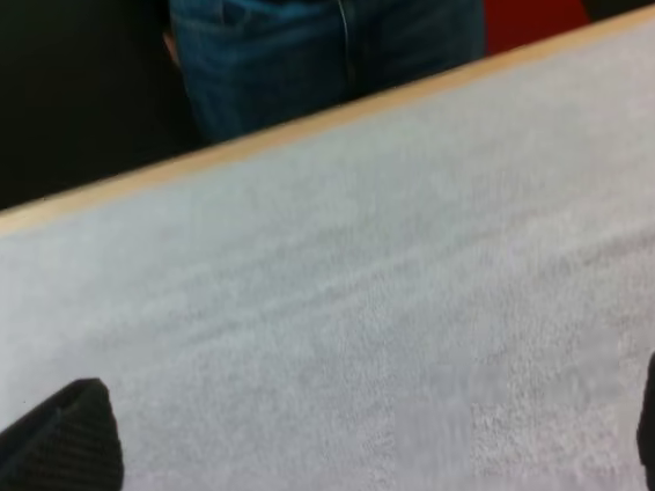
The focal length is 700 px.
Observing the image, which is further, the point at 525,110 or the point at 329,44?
the point at 329,44

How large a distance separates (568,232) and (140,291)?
0.36 m

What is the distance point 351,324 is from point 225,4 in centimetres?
44.5

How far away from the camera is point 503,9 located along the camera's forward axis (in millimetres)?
1092

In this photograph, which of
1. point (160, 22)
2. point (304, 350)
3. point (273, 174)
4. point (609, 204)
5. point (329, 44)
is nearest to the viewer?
point (304, 350)

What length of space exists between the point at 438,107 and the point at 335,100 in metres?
0.16

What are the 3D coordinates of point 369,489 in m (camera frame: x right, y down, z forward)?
(0.025, 0.144, 0.417)

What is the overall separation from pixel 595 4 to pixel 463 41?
405 millimetres

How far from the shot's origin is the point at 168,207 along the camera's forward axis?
2.298 feet

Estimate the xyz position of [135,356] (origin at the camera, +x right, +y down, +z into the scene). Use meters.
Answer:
(-0.147, 0.085, 0.544)

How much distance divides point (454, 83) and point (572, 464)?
48.9cm

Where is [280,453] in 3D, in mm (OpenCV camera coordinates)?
(-30, 132, 448)

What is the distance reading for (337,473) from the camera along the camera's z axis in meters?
0.43

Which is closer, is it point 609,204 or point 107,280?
point 609,204

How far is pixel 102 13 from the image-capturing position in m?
0.94

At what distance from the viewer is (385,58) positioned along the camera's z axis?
0.86m

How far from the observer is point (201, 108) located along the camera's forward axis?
0.89 meters

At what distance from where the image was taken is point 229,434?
18.44 inches

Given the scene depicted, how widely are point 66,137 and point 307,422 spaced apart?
70.1 centimetres

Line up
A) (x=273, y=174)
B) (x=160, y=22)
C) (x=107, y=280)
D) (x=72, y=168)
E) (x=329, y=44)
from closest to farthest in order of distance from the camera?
(x=107, y=280)
(x=273, y=174)
(x=329, y=44)
(x=160, y=22)
(x=72, y=168)

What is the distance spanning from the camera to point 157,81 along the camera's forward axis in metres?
0.97

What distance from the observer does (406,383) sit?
0.47 meters

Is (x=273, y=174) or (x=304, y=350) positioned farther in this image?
(x=273, y=174)
